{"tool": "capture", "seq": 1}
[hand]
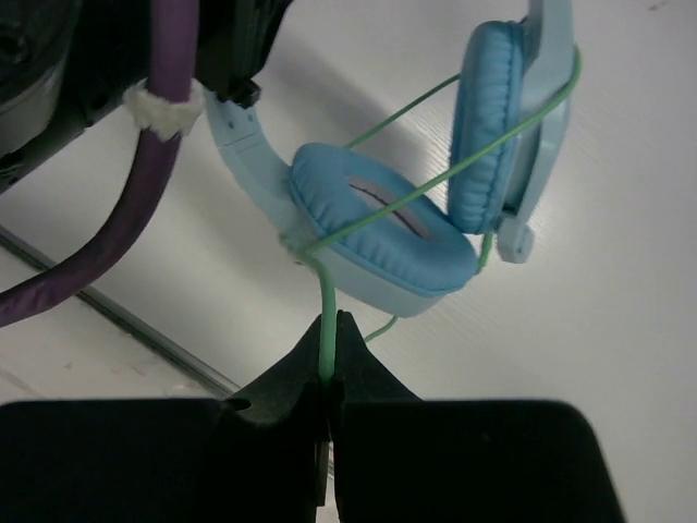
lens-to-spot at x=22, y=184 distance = 356 mm
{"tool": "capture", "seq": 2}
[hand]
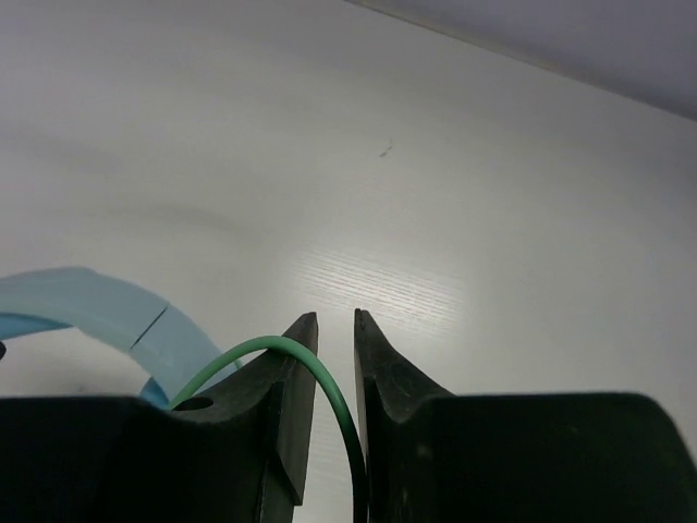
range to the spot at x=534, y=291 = 477 mm
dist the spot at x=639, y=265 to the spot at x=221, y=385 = 565 mm
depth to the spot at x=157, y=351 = 189 mm
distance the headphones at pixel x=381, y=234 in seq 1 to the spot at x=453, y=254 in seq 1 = 47 mm
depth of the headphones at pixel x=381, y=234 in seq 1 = 217 mm
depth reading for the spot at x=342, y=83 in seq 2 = 503 mm
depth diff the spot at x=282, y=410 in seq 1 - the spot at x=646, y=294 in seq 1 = -351 mm
